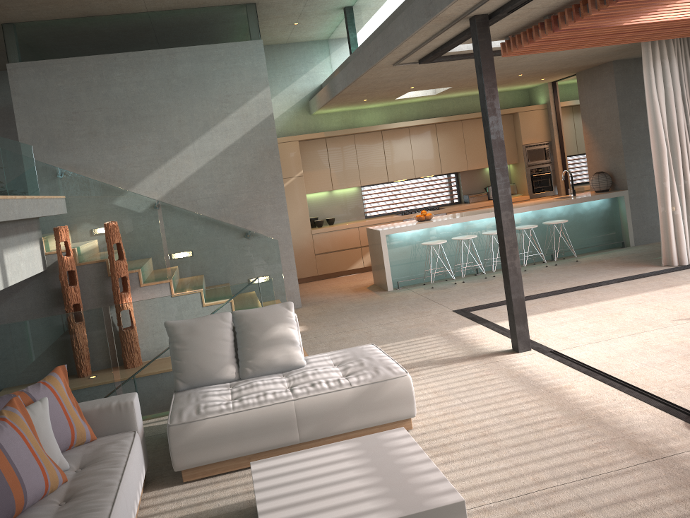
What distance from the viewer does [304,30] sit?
10345 millimetres

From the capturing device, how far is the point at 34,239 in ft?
21.3

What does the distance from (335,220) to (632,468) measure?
8.58 m

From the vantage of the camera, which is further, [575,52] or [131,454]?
[575,52]

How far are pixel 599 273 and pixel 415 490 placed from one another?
244 inches

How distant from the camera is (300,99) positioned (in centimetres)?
1125

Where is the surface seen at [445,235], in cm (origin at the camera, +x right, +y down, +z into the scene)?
(152, -36, 946)

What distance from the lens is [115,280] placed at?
22.3ft

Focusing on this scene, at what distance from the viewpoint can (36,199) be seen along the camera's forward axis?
18.6ft

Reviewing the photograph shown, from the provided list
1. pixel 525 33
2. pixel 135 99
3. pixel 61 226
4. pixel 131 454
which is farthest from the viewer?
pixel 135 99

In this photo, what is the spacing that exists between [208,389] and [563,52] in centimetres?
634

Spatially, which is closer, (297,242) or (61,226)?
(61,226)

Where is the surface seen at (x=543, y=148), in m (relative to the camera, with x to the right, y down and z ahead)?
(3.76, -2.10, 11.71)

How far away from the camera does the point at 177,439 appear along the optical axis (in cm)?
391

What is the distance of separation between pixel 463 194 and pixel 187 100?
5.92m

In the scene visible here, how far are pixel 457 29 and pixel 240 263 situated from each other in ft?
11.8

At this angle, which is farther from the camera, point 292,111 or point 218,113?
point 292,111

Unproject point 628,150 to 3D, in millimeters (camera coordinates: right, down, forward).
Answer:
(4483, -1710, 9794)

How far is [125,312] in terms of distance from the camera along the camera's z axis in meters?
5.10

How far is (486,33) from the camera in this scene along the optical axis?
17.1 ft

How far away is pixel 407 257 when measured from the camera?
30.7ft

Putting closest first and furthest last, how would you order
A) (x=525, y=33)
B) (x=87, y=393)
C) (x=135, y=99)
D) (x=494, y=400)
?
(x=494, y=400), (x=87, y=393), (x=525, y=33), (x=135, y=99)

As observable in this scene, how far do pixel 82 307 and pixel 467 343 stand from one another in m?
4.18
